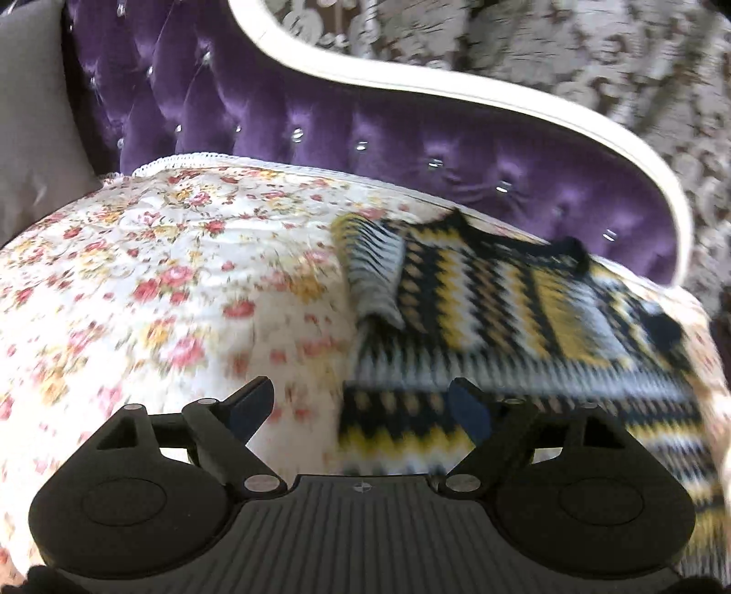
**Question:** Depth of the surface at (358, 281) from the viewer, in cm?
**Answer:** 24.0cm

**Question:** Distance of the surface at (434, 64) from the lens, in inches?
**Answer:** 14.0in

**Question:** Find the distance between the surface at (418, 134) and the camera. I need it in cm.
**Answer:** 37.4cm

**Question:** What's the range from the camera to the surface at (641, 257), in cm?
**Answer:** 37.3cm

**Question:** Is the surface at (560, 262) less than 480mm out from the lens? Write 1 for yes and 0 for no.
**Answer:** 1

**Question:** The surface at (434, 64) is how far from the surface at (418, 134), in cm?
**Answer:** 10.9cm

